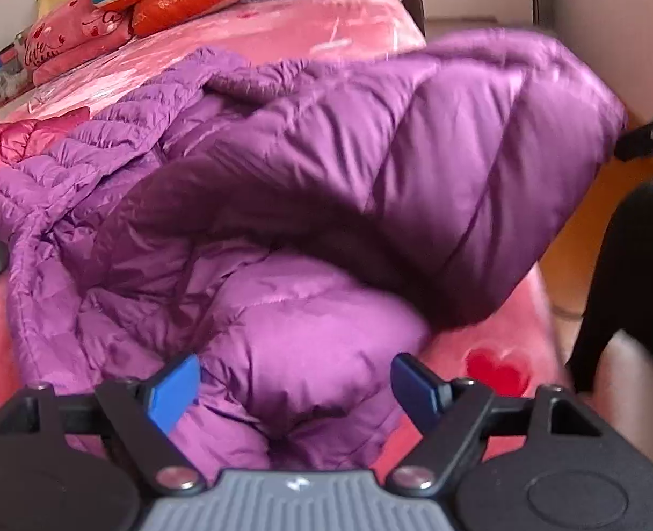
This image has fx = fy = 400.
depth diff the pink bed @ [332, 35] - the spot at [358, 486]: 25.9 inches
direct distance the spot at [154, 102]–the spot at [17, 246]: 9.9 inches
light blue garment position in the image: not in this picture
